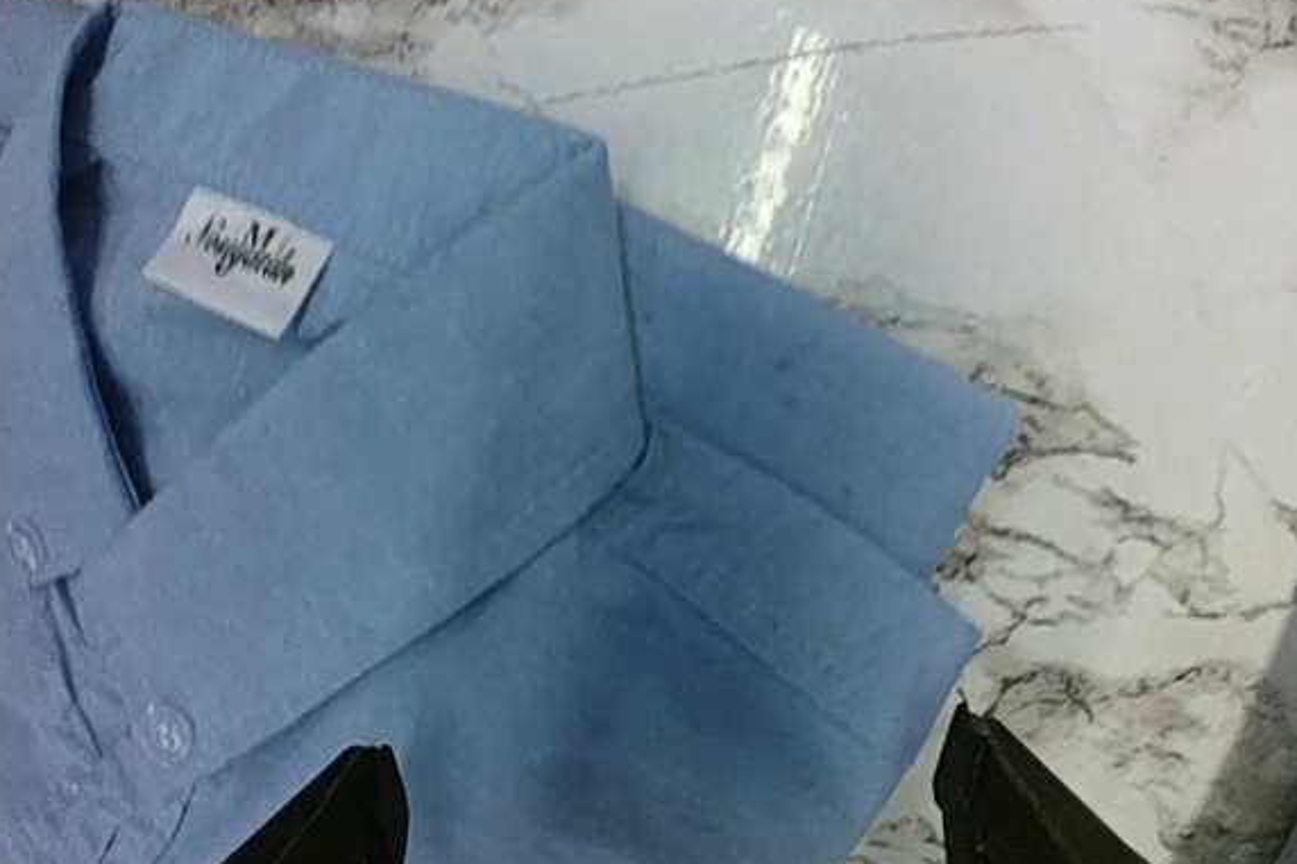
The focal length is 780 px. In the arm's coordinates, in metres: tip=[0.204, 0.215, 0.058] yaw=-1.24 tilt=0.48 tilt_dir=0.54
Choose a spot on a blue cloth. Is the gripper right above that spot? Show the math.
Blue cloth: at (570, 515)
Where the gripper would land: (675, 691)
Gap right in the image ≈ -0.016 m
Gap up in the image ≈ 0.033 m
Image right, in the arm's axes = (cos(yaw), sin(yaw)) = (cos(-1.24), sin(-1.24)) = (0.325, -0.946)
Image up, in the arm's axes = (-sin(yaw), cos(yaw)) = (0.946, 0.325)
Move = gap right * image right + gap up * image up = -0.016 * (0.325, -0.946) + 0.033 * (0.946, 0.325) = (0.026, 0.026) m
Target = tip + move = (0.204, 0.215) + (0.026, 0.026) = (0.230, 0.241) m
Distance to move = sqrt(0.026^2 + 0.026^2) = 0.037 m
Lined up (within 0.02 m)? 0.037 >= 0.02, so no
